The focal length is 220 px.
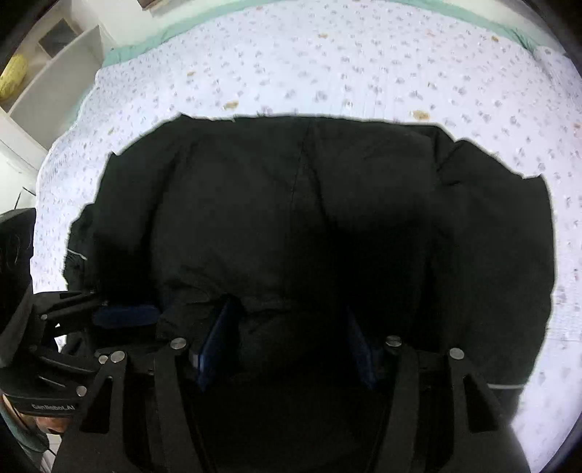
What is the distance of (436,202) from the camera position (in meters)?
0.100

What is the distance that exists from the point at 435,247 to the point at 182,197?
154mm

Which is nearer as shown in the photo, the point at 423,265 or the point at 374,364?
the point at 374,364

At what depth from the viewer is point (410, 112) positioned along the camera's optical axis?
0.192m

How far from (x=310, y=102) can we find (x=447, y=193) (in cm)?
19.4

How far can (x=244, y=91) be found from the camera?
25.8 centimetres

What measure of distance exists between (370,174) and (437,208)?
0.135 ft

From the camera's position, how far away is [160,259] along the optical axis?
0.133 meters

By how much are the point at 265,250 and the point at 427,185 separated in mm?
94

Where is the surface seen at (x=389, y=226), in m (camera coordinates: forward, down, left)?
(0.104, -0.008, -0.049)

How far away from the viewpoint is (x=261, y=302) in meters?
0.110

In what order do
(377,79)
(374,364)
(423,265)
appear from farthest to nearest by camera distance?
(377,79) > (423,265) > (374,364)

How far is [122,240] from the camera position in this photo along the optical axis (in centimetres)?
13.0

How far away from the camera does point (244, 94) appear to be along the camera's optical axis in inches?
10.09

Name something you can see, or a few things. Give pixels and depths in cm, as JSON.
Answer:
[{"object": "black garment", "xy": [309, 218], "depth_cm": 11.5}]

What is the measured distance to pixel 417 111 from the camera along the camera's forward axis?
191mm

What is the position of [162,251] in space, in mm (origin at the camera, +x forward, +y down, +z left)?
(133, 6, 86)

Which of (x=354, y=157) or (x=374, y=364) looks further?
(x=354, y=157)
